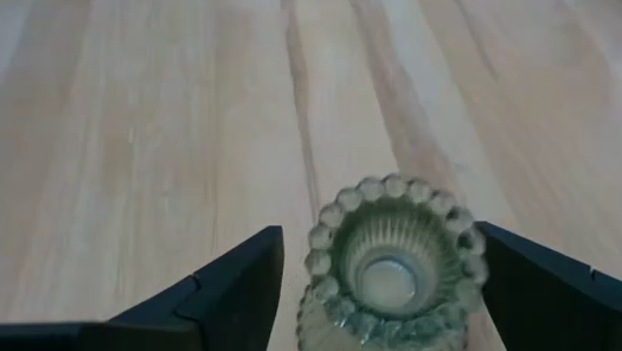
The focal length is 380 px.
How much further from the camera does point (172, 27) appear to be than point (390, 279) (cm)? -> approx. 19.0 centimeters
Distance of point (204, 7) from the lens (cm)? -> approx. 28.9 centimeters
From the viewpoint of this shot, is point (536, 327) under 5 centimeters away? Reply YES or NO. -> NO
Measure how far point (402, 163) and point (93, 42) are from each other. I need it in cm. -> approx. 23.3 centimeters
